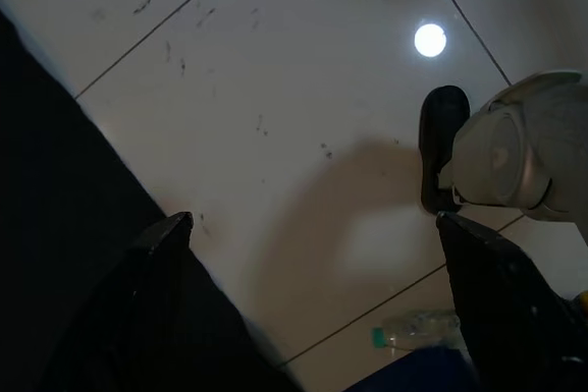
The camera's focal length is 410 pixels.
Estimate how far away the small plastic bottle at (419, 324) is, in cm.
57.2
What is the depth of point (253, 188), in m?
0.625
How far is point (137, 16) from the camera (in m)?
0.607
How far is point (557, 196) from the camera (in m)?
0.202
